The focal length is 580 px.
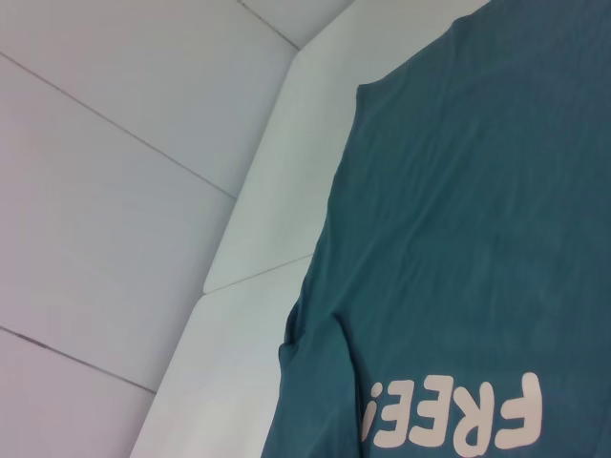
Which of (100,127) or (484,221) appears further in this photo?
(100,127)

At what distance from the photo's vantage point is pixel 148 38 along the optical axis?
1.058 metres

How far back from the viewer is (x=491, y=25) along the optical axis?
2.128 feet

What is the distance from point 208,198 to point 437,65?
528 mm

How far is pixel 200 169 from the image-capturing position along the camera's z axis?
1083 millimetres

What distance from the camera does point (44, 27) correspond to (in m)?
0.956

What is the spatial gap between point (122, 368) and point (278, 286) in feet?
1.137

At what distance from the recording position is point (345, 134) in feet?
2.739

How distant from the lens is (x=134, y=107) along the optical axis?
102.8cm

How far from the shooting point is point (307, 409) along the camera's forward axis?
0.553m

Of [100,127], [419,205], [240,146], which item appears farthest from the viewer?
[240,146]

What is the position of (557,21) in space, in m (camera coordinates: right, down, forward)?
(0.233, -0.199, 0.554)

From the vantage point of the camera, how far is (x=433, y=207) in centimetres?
56.5

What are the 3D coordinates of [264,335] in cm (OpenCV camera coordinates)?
(-5.8, 13.0, 72.4)

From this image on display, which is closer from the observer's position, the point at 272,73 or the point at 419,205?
the point at 419,205

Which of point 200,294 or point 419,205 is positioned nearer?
point 419,205

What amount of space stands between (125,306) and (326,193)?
410mm

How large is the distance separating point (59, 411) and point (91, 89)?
525mm

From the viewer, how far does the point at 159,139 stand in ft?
3.435

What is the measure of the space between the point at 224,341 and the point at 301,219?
0.202 meters

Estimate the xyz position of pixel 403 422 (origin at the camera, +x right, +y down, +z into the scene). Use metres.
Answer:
(0.072, 0.149, 0.456)

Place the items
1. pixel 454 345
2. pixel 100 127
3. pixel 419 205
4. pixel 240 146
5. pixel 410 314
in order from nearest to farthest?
pixel 454 345 < pixel 410 314 < pixel 419 205 < pixel 100 127 < pixel 240 146

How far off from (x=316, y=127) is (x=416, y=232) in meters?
0.423
